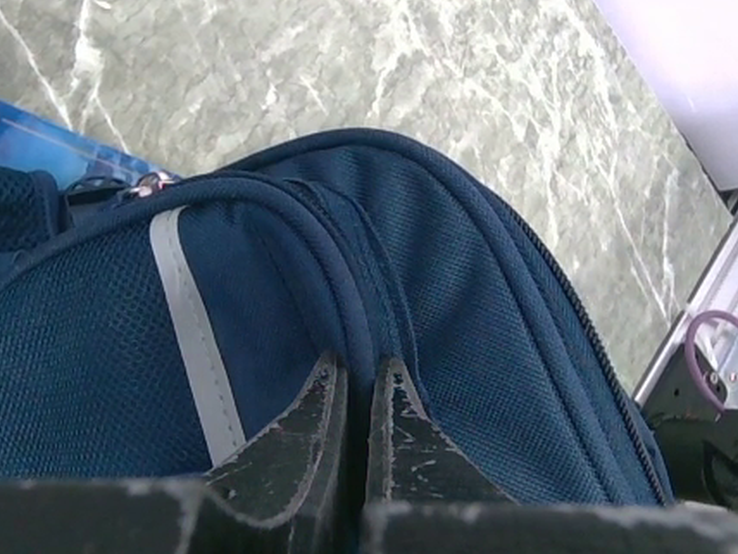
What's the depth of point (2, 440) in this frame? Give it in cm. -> Approximately 16.8 centimeters
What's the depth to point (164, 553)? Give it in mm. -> Approximately 33 millimeters
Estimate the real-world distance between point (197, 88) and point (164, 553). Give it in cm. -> Approximately 39.3 centimeters
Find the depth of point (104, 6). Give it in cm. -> Approximately 37.6 centimeters
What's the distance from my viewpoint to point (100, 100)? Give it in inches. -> Approximately 14.5 inches
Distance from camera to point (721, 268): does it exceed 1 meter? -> Nope
